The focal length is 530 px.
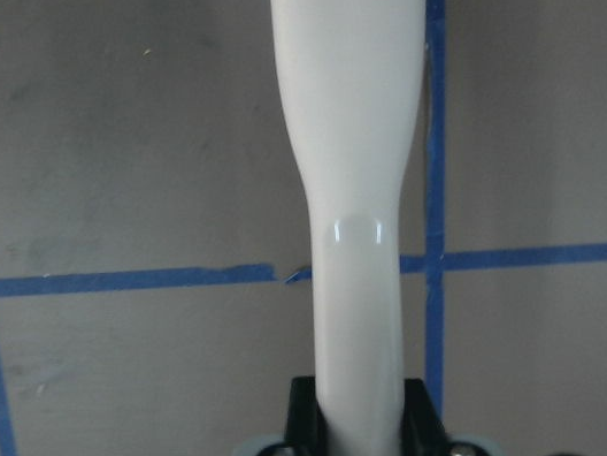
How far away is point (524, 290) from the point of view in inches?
10.96

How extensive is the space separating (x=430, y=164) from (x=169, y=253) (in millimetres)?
139

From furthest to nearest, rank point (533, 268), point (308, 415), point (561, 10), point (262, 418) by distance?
1. point (262, 418)
2. point (533, 268)
3. point (561, 10)
4. point (308, 415)

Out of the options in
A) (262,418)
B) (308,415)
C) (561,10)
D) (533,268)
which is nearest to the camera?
(308,415)

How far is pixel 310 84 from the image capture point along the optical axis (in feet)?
0.472

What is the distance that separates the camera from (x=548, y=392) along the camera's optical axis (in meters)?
0.293

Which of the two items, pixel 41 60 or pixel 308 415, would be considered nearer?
pixel 308 415

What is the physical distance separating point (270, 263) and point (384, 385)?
14.5 cm

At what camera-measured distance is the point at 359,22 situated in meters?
0.140

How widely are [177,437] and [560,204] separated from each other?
9.46 inches

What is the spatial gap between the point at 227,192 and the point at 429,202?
0.333 feet

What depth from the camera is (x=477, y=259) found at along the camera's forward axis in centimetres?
27.4

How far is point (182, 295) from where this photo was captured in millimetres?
281

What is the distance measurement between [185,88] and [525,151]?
16.9cm

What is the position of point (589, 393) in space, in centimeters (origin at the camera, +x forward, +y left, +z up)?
(29.3, -15.8, -9.2)

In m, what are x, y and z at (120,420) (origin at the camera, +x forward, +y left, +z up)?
(0.299, 0.101, -0.106)

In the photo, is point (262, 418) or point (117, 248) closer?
point (117, 248)

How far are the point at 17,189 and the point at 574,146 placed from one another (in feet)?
0.908

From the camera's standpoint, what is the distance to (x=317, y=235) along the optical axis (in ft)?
0.475

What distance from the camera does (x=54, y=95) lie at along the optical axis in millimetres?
257

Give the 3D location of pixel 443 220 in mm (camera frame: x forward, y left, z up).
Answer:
(269, -71, 4)

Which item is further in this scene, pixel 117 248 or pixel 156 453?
pixel 156 453

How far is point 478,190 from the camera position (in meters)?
0.266
